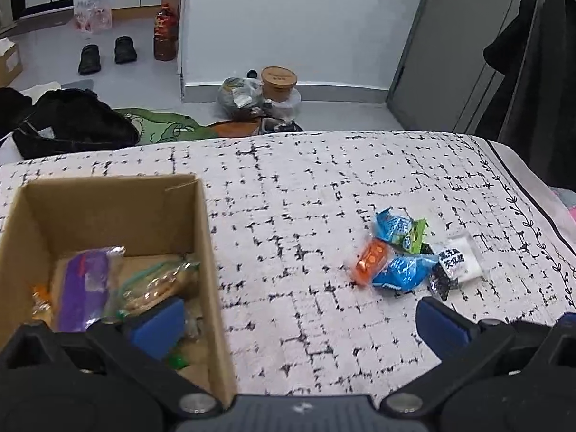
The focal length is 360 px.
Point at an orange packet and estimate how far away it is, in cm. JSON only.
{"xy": [370, 262], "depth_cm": 32.3}
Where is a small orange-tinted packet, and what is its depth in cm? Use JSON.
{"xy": [41, 302], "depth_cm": 20.7}
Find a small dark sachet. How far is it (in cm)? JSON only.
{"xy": [440, 286], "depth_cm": 32.3}
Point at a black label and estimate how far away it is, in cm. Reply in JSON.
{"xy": [460, 259], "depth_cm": 32.7}
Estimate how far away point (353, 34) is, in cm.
129.3
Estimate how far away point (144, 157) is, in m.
0.389
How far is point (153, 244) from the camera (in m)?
0.299
